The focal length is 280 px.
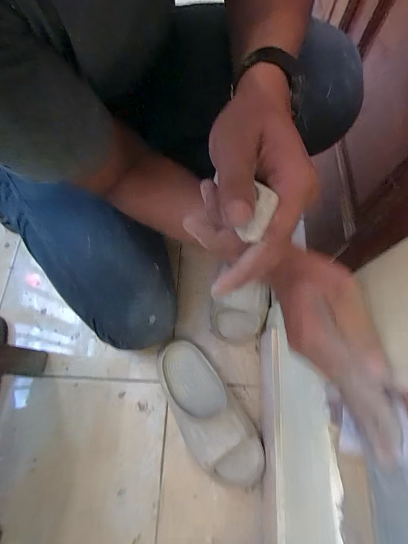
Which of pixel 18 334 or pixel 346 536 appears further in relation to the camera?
pixel 18 334

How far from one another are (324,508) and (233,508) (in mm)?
206

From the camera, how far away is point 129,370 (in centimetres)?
59.4

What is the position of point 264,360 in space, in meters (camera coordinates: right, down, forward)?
(0.130, 0.190, 0.599)

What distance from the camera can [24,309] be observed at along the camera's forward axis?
62.9cm

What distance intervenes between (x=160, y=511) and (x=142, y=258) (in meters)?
0.46

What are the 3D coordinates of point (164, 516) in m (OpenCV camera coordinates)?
(-0.072, 0.445, 0.509)

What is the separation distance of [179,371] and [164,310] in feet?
0.46

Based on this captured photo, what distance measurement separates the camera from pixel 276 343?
516mm

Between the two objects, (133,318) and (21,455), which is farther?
(21,455)

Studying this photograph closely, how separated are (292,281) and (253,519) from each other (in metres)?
0.51

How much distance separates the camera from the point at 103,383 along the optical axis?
1.913 feet

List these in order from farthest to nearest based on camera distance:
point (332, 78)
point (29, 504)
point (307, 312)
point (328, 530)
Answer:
1. point (29, 504)
2. point (328, 530)
3. point (332, 78)
4. point (307, 312)

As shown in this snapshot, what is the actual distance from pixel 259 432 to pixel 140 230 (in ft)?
1.45

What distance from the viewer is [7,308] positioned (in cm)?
63.0

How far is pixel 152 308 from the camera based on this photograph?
482 millimetres

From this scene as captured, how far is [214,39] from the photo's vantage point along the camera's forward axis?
417 mm

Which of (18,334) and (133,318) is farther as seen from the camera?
(18,334)

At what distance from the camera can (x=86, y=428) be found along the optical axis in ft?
1.80

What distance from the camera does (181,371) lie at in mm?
553

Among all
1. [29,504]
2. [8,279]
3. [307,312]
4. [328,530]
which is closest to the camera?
[307,312]

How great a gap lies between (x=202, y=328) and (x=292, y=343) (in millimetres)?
391

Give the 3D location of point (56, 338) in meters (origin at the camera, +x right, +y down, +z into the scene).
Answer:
(-0.325, 0.146, 0.616)
